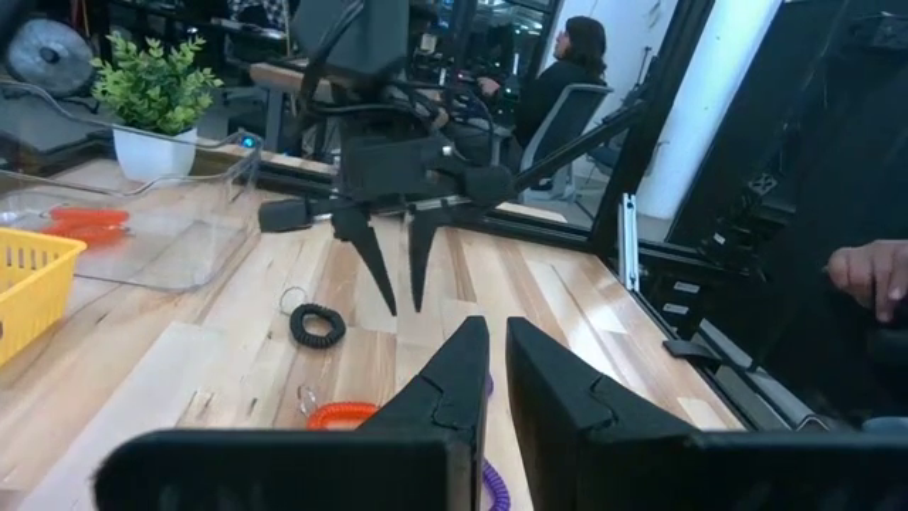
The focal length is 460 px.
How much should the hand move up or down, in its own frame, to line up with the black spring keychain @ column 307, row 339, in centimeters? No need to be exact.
The gripper should go 13 cm down.
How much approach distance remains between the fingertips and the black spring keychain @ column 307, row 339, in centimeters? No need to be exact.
Looks like 22 cm.
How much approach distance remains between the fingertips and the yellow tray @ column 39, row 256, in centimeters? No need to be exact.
Looks like 19 cm.
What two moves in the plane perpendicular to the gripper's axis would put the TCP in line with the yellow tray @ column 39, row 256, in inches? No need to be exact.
It's 12 in left and 2 in down.
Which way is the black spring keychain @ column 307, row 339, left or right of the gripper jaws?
I'm going with left.
